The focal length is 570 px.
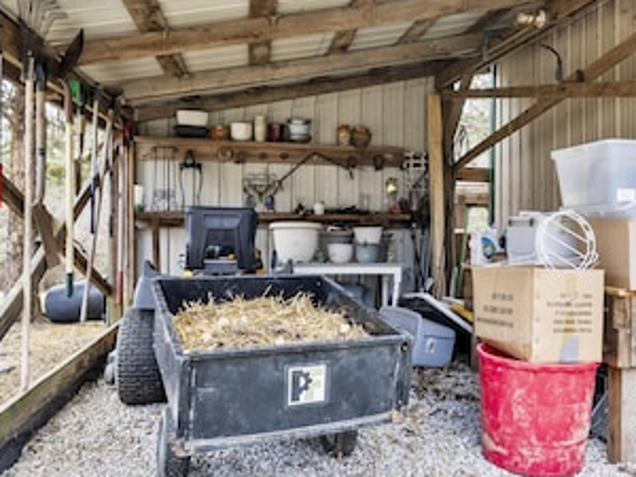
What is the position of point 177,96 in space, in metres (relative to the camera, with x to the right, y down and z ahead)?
(-1.32, -1.40, 5.83)

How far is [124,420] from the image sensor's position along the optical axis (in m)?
3.51

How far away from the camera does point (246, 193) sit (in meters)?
6.60

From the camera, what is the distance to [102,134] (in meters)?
5.27

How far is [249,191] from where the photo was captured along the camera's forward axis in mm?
6573

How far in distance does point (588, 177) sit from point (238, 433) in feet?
6.91

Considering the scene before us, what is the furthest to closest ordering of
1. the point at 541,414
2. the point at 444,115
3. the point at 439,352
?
the point at 444,115
the point at 439,352
the point at 541,414

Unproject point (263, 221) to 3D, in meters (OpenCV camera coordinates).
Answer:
(-0.54, -0.20, 6.54)

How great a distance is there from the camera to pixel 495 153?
601cm

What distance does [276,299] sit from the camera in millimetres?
3219

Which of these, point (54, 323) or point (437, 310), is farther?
point (54, 323)

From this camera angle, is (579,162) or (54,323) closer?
(579,162)

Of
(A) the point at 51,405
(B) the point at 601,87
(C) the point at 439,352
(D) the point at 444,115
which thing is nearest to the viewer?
(B) the point at 601,87

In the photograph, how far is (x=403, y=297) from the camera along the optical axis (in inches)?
199

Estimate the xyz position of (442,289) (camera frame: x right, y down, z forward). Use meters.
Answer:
(1.23, 0.48, 5.46)

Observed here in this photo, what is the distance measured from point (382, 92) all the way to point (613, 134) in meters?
3.33

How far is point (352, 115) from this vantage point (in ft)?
22.1

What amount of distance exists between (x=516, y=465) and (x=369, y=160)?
14.9ft

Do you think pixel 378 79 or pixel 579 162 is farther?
pixel 378 79

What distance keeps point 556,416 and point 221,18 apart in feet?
10.1

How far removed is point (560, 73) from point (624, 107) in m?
0.92

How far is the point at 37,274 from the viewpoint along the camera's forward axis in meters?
3.82

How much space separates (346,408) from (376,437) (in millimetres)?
1003
